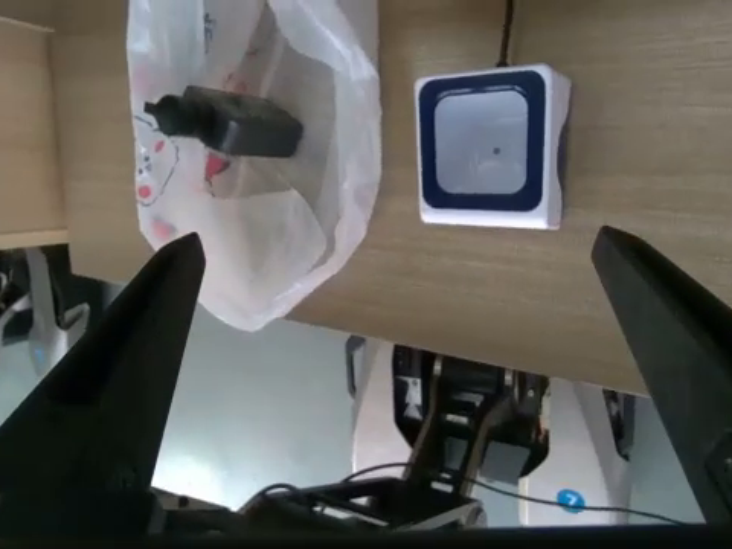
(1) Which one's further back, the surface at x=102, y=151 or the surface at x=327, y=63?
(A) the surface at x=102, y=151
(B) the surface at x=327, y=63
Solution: (A) the surface at x=102, y=151
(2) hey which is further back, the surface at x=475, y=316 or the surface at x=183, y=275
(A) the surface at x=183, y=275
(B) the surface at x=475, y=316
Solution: (B) the surface at x=475, y=316
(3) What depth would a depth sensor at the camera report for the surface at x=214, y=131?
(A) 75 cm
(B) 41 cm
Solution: (B) 41 cm
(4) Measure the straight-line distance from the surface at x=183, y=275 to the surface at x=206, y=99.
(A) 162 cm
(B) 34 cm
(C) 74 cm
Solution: (B) 34 cm
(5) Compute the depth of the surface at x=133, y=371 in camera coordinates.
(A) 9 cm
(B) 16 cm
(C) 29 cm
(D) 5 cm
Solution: (A) 9 cm
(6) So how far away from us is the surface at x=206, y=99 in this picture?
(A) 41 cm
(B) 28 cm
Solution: (A) 41 cm
